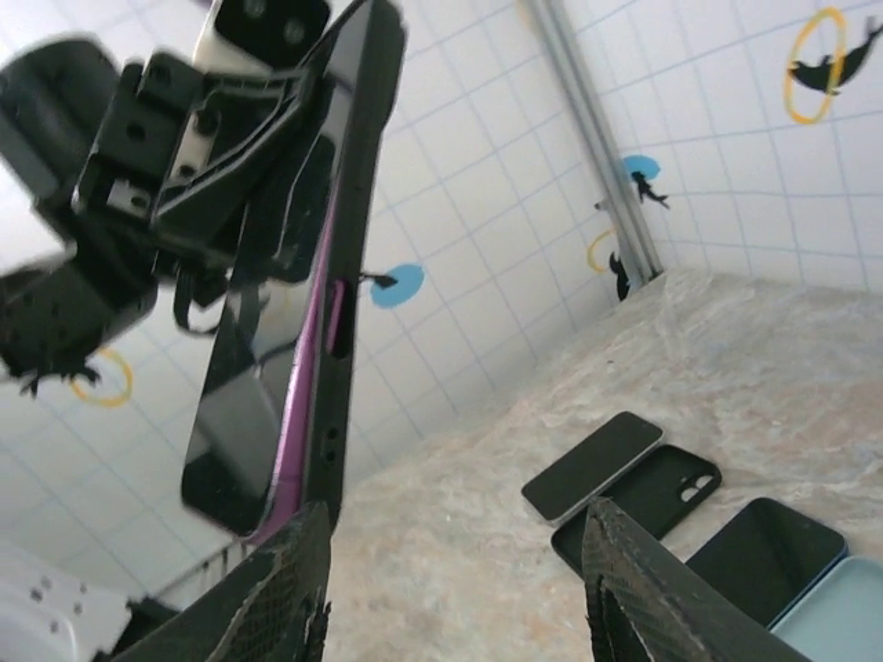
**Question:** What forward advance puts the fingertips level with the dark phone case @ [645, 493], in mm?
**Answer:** 299

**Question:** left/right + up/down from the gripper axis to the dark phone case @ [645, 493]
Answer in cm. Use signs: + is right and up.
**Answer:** (17.0, -26.6)

